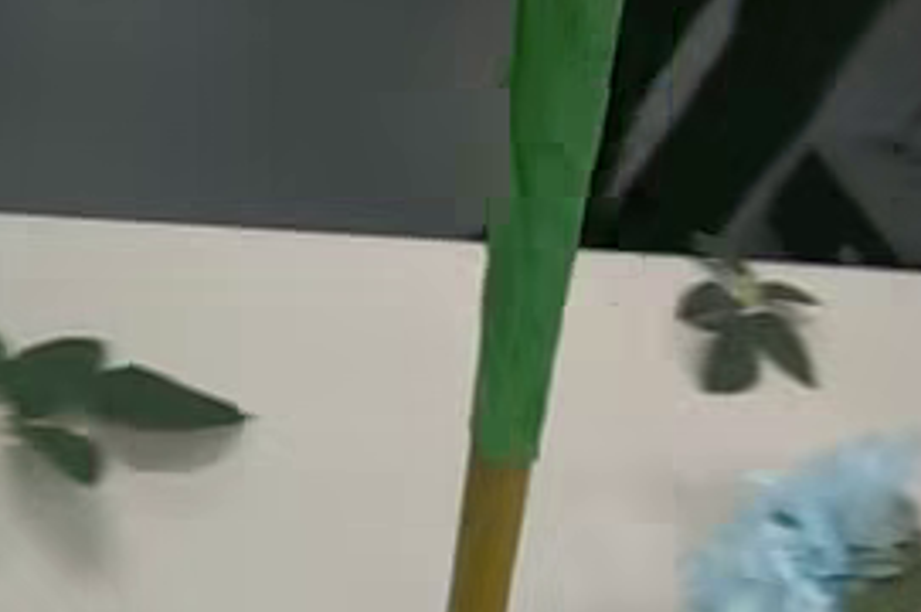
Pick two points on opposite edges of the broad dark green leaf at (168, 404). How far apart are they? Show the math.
Physical size: about 6.0 cm
Edges: (98, 387), (239, 423)
Size in pixels = sqrt((239 - 98)^2 + (423 - 387)^2) = 146 px
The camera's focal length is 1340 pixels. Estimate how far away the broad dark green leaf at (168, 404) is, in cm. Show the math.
Depth = focal length * physical size / size in pixels = 1340 * 6.0 / 146 = 55.1 cm
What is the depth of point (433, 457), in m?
0.59
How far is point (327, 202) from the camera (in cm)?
202.6
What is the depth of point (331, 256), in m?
0.66
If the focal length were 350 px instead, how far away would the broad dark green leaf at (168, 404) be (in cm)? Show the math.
Depth = focal length * physical size / size in pixels = 350 * 6.0 / 146 = 14.4 cm
